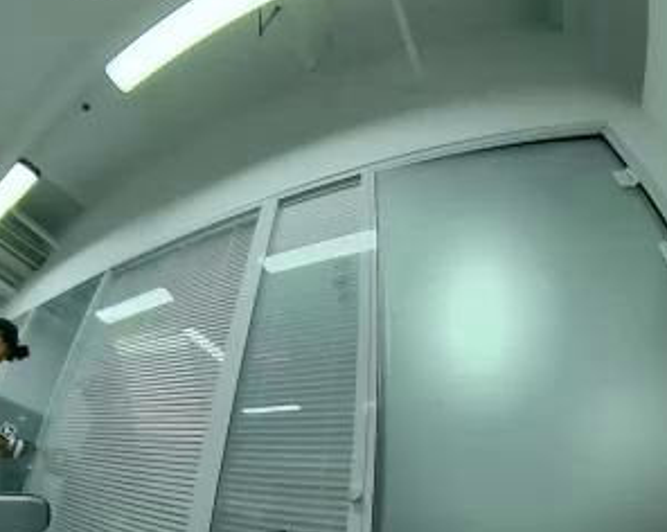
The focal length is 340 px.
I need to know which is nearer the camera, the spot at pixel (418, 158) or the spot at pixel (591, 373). spot at pixel (591, 373)
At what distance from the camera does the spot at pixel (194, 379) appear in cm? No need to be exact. 101
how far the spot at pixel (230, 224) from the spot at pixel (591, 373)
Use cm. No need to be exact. 146
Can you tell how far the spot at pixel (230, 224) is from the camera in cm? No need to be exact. 158
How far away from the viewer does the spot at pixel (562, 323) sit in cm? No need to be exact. 74
